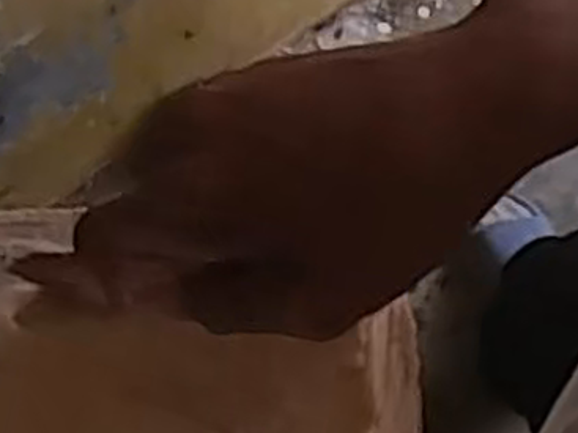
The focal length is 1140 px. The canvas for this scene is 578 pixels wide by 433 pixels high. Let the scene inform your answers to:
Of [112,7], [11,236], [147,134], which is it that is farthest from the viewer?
[112,7]

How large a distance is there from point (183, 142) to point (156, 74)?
1.09 meters

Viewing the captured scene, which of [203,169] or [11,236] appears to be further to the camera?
[11,236]

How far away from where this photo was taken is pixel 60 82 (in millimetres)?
1283

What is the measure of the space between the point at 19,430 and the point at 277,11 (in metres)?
1.11

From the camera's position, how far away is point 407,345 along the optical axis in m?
0.39

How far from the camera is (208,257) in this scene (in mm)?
326

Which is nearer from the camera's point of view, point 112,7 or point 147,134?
point 147,134

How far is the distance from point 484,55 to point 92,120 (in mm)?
1121

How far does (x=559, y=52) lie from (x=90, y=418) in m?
0.22

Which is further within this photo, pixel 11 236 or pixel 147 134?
pixel 11 236

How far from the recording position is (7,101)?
4.097ft

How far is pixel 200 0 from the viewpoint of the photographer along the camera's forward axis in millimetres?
1335

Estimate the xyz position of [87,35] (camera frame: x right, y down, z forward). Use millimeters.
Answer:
(-216, -194, 1210)

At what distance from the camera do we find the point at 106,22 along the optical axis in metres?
1.22

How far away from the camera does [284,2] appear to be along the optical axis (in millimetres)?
1456

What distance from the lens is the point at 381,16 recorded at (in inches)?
61.49

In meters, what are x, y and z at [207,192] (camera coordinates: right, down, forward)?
(-0.023, -0.007, 0.319)

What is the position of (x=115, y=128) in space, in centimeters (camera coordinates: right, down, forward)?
(-21.8, -11.1, 142.5)

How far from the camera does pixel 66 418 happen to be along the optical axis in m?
0.42

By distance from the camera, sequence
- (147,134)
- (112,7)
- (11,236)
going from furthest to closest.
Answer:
(112,7) → (11,236) → (147,134)

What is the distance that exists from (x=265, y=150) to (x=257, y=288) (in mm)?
41

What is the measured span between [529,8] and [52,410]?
22.4 cm
